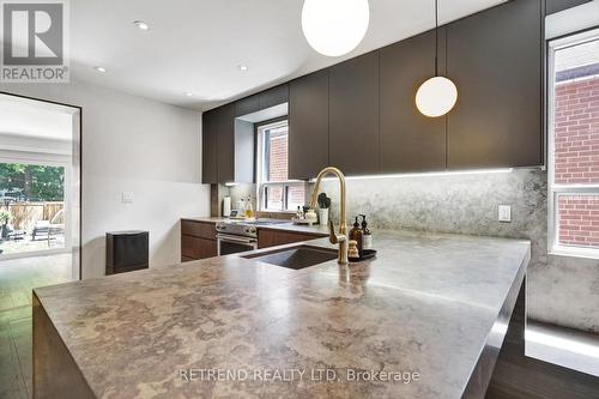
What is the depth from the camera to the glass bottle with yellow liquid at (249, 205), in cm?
381.8
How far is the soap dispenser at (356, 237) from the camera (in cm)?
135.4
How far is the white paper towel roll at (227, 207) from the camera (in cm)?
419.1
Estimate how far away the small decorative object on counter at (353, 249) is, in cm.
128.9
